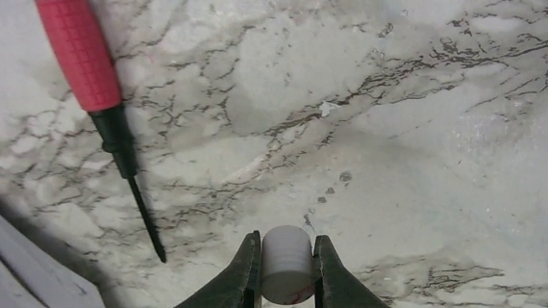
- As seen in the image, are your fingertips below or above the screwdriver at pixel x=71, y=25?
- below
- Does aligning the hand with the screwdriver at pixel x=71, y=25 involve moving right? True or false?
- false
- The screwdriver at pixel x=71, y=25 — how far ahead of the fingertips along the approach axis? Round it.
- around 9cm
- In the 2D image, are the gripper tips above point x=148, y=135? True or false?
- false
